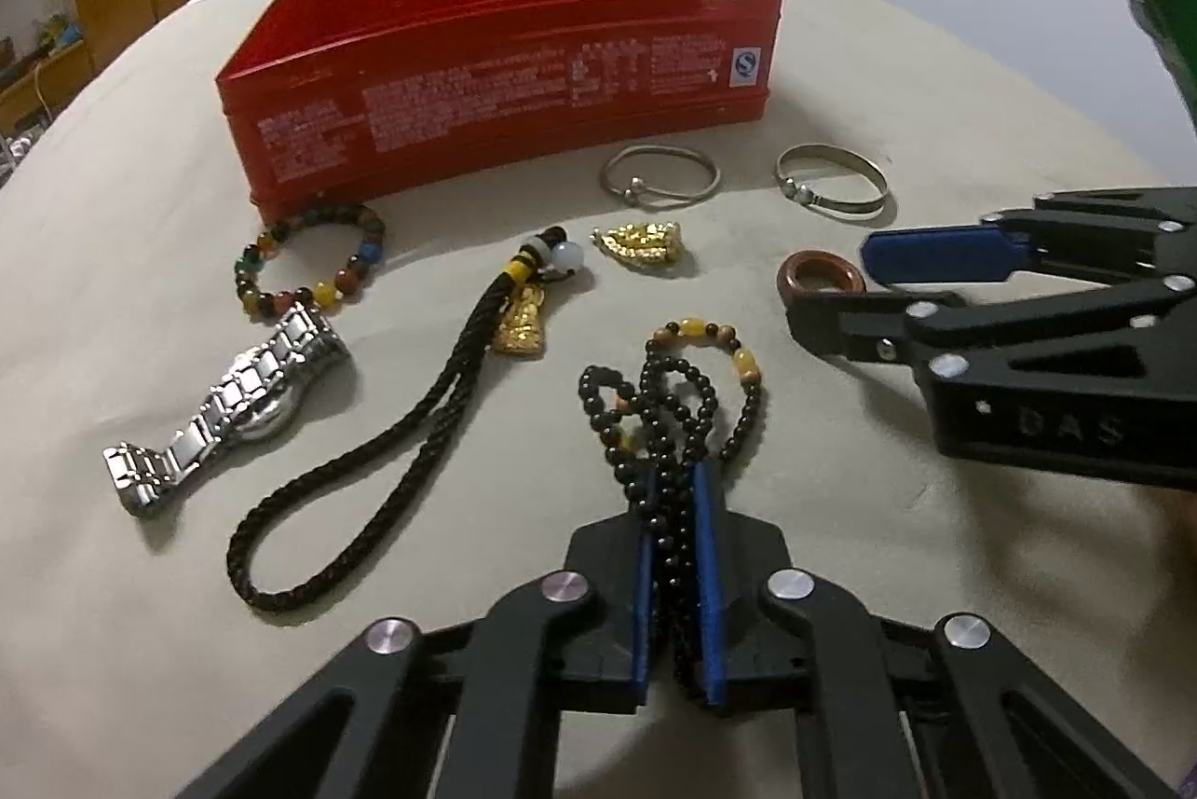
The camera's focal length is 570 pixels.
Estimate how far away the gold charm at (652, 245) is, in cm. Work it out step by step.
Real span: about 2.7 cm
Opposite edges: (599, 247), (682, 244)
Span in the image = sqrt((682 - 599)^2 + (247 - 244)^2) = 83 px
Depth = focal length * real span / span in the image = 570 * 2.7 / 83 = 18.5 cm
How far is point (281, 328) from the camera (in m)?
0.14
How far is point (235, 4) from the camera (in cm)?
53.0
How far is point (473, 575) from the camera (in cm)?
11.1
